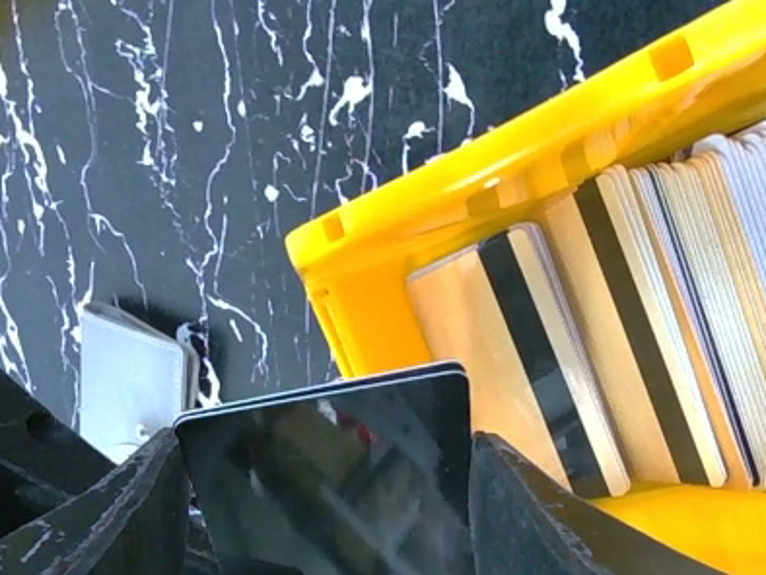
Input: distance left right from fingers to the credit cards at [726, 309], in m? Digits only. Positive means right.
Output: +0.095
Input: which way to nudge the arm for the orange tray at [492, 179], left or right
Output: right
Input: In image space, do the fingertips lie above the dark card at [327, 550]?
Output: yes
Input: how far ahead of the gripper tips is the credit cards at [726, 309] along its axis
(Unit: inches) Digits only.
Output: 1.8
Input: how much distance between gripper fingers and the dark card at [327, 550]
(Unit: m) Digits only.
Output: 0.022
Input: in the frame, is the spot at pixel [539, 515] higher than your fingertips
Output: no
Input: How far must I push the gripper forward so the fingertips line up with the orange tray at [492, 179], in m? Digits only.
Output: 0.060
